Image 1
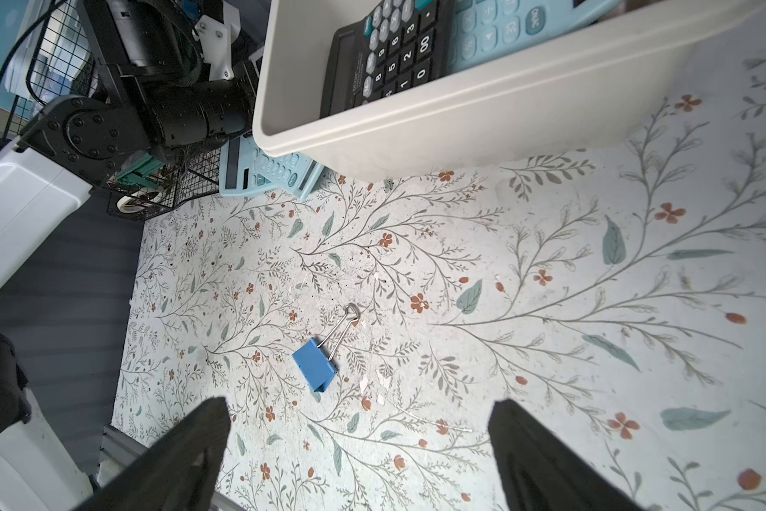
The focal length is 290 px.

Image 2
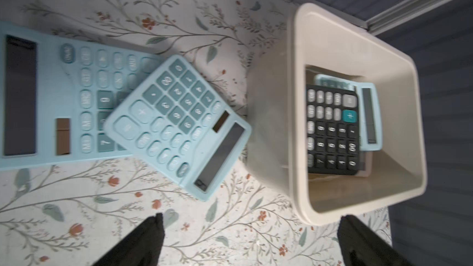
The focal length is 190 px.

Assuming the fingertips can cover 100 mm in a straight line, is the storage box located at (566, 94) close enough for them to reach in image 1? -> no
